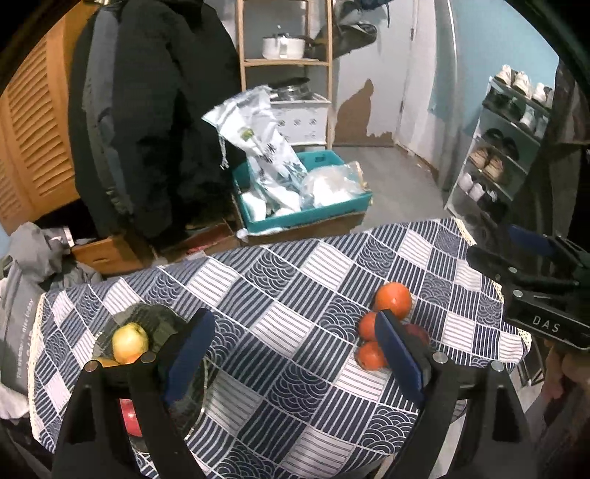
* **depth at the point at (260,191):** 581 millimetres.
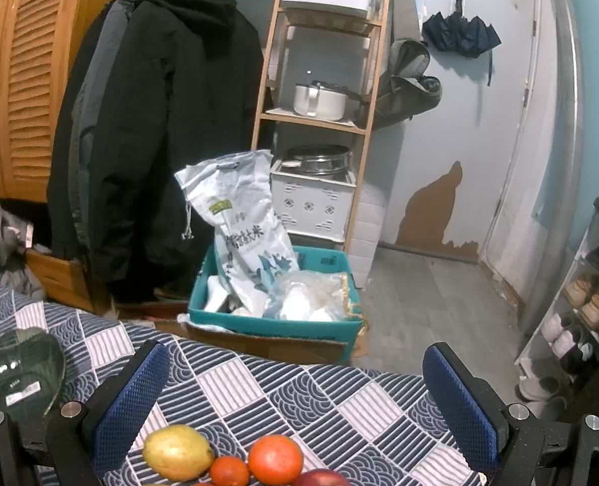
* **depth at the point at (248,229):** 683 millimetres.
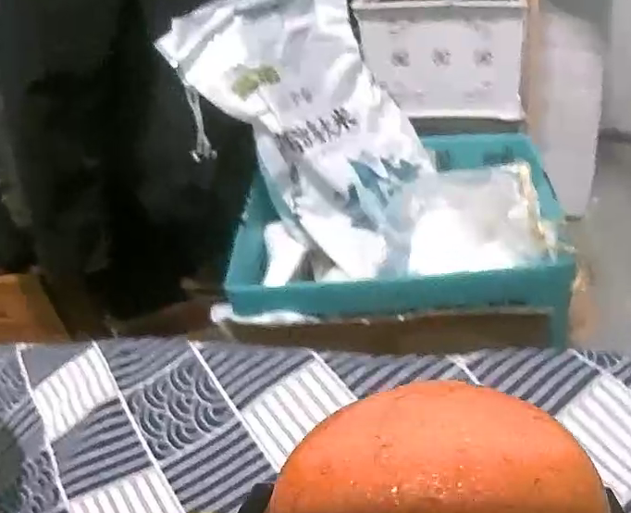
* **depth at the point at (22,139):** 603 millimetres.
